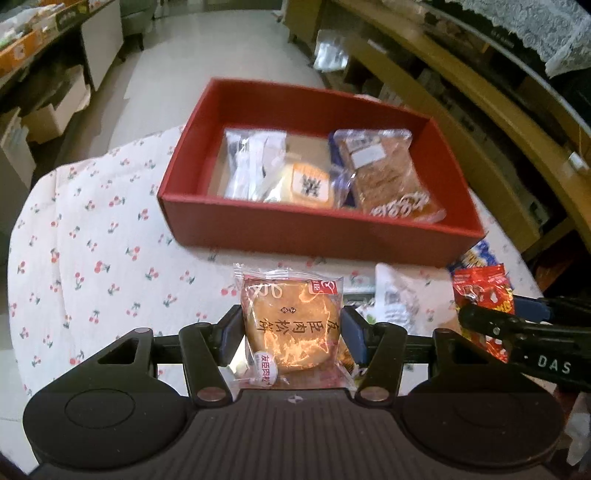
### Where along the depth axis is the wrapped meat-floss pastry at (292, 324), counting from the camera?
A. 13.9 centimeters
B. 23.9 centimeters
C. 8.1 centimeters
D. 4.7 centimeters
A

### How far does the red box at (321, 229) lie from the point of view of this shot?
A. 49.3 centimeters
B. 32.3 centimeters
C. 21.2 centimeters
C

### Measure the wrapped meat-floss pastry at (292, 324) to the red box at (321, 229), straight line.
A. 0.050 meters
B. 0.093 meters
B

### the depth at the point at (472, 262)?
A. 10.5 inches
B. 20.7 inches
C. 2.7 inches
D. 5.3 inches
A

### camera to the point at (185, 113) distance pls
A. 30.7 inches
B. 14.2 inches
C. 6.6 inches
A

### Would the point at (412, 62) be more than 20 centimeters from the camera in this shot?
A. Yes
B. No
A

